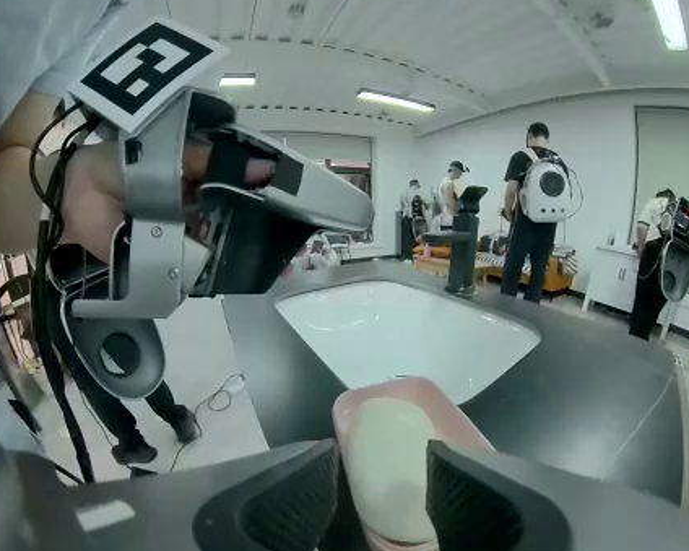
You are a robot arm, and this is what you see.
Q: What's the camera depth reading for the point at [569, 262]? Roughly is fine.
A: Roughly 7 feet
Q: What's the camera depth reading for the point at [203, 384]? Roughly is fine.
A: Roughly 5 feet
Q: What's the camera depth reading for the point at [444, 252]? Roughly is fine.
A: Roughly 8 feet
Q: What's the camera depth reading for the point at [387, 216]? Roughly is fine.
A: Roughly 17 feet
